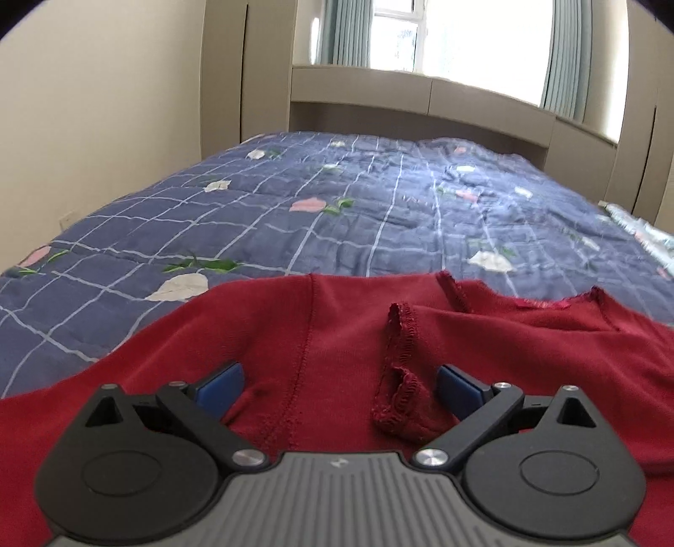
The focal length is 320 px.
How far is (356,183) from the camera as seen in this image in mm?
467

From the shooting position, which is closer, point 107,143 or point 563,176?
point 107,143

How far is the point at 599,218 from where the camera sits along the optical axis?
49.1cm

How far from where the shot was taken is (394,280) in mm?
226

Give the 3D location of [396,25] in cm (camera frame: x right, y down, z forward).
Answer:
(36.9, -176.2, 148.2)

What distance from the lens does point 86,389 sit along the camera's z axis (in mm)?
124

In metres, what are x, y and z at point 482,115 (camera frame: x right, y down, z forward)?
(0.687, -0.859, 1.228)

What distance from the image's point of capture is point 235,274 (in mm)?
230

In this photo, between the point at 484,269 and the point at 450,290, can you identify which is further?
the point at 484,269

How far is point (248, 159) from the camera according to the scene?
0.58m

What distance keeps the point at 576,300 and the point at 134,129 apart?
5.039ft

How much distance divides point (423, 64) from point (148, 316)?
2.17m

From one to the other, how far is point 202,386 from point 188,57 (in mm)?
1796

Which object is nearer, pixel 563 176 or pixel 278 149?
pixel 278 149

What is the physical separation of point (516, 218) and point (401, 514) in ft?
1.51

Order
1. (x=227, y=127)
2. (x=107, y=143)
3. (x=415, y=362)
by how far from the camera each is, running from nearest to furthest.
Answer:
(x=415, y=362) < (x=107, y=143) < (x=227, y=127)

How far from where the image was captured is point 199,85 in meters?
1.32

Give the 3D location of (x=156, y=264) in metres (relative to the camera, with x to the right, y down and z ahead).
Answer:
(-0.158, -0.024, 0.235)

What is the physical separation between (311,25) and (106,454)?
200.0 cm

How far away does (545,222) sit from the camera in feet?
1.29

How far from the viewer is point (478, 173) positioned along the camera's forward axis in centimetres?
65.2

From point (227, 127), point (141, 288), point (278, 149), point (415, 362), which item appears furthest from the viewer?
point (227, 127)

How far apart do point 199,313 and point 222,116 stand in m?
1.70
